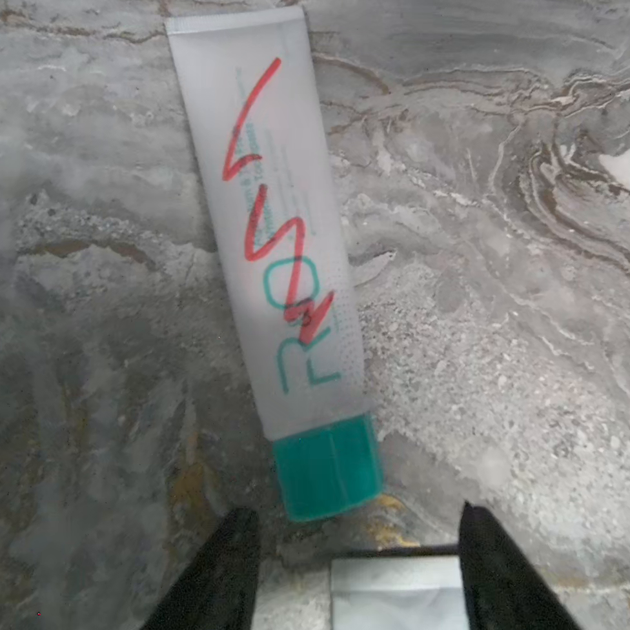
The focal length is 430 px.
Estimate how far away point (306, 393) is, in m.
0.136
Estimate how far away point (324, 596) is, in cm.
12.6
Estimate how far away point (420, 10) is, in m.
0.175
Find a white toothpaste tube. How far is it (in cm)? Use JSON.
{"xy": [239, 55], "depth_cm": 15.7}
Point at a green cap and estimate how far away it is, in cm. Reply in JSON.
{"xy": [330, 477], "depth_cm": 12.5}
